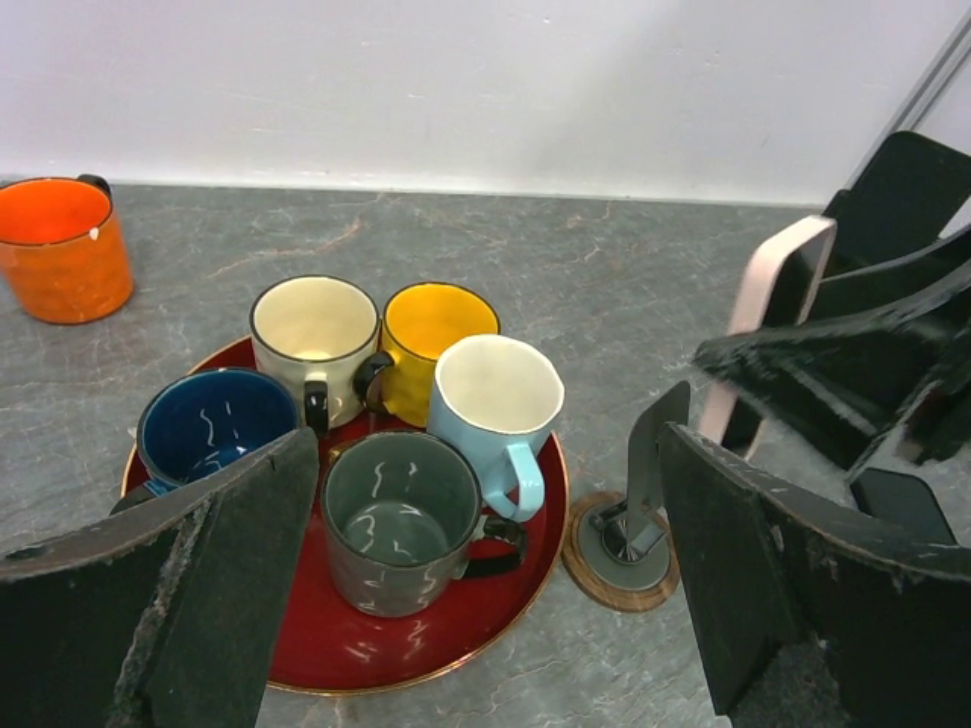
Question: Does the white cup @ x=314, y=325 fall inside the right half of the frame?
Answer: No.

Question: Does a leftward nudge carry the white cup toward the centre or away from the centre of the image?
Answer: Away from the centre.

